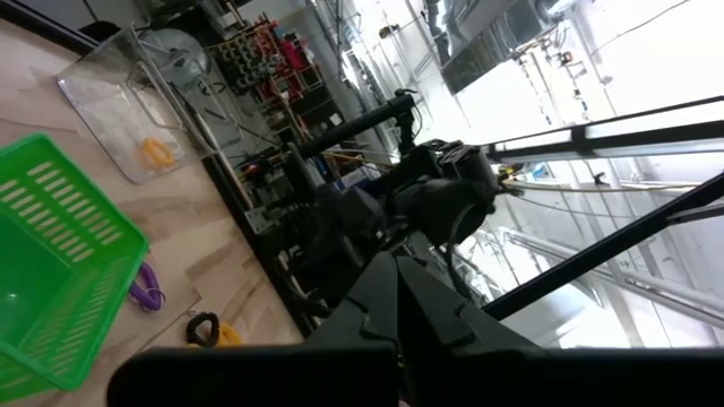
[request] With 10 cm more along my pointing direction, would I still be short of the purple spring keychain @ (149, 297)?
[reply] Yes
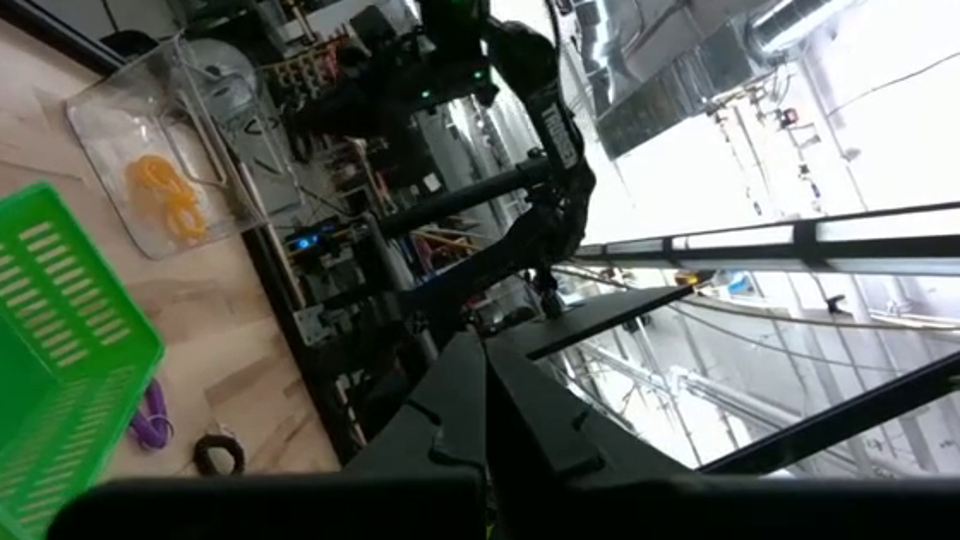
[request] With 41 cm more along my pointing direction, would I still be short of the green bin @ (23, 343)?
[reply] No
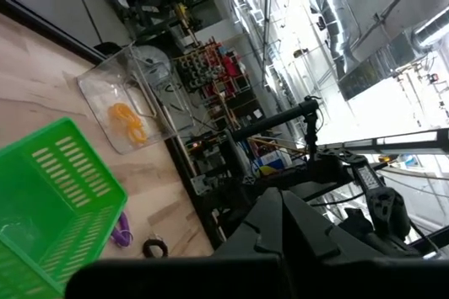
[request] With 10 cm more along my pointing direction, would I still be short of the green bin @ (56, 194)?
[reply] Yes
